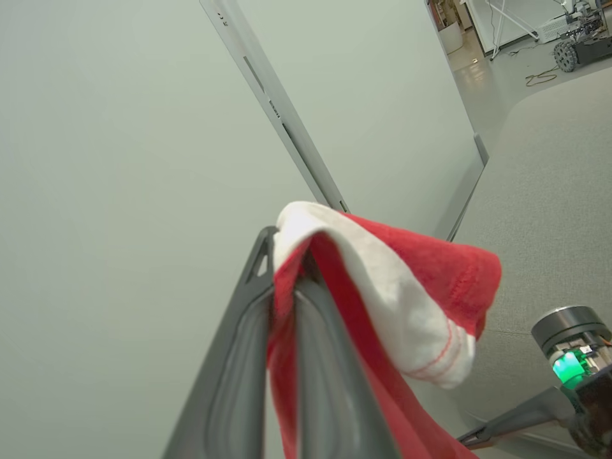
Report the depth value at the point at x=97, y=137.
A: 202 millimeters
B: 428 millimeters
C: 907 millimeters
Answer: B
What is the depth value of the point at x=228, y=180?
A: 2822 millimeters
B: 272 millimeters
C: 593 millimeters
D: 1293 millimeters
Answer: C
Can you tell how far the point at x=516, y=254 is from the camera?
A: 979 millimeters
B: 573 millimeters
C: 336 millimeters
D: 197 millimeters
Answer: B
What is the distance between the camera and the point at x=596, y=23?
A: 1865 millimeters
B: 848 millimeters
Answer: A
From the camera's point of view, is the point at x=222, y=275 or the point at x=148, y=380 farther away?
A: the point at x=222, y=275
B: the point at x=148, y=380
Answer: A
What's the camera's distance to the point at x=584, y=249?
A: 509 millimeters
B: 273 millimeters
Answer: A
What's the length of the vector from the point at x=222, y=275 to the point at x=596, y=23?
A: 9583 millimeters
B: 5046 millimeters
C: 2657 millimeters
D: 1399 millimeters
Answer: C
